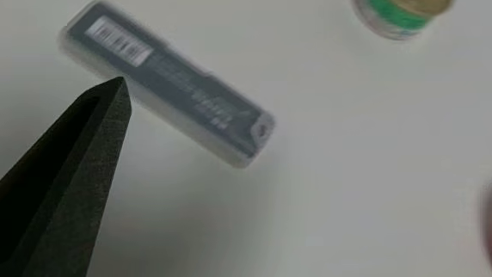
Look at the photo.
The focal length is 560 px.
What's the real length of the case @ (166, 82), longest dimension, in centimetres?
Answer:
Approximately 12.7 centimetres
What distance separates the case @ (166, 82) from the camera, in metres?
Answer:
Approximately 0.310 metres
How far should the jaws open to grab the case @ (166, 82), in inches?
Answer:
Approximately 1.4 inches
